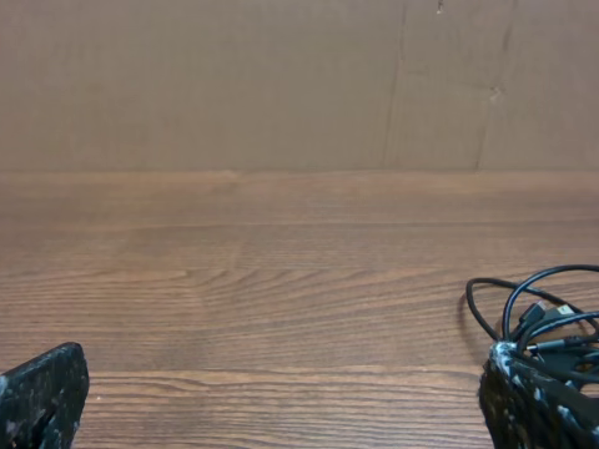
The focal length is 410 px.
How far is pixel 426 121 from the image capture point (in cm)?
59.5

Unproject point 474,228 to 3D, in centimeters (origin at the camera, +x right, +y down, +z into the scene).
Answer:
(20.4, 0.5, 47.7)

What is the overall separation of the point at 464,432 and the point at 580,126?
0.55 metres

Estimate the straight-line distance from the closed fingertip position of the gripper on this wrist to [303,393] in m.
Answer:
0.20

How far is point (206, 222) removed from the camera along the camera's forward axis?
48.4cm

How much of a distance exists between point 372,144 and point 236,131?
20.3 cm

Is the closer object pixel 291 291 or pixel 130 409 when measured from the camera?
pixel 130 409

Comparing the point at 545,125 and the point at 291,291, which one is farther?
the point at 545,125

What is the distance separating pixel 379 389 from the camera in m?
0.28

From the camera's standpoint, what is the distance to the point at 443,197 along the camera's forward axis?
0.55 metres

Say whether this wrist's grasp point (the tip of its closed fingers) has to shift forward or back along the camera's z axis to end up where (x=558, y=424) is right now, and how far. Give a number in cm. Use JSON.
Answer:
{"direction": "back", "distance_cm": 2.4}

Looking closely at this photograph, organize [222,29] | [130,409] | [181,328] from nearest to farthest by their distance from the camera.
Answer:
[130,409] < [181,328] < [222,29]

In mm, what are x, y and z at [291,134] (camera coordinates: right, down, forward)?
(-12, -133, 598)

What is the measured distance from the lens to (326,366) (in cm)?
30.3

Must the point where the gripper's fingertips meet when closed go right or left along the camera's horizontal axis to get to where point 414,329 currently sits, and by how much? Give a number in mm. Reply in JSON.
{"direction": "right", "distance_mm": 98}

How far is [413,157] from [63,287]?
0.50m

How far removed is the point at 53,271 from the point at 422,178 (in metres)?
0.49

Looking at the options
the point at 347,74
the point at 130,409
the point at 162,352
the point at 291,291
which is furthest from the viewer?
the point at 347,74

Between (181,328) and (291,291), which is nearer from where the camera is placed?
(181,328)

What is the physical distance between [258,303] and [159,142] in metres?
0.35

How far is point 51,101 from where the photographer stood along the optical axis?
561mm

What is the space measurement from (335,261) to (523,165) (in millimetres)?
403

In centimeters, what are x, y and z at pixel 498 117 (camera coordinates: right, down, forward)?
(29.1, -15.6, 59.8)

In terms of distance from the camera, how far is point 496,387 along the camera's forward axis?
0.300 ft

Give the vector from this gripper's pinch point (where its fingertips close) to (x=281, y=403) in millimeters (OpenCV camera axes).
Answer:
(-9, 88, 180)

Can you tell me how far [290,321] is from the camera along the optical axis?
0.34m

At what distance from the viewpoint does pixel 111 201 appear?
53.1cm
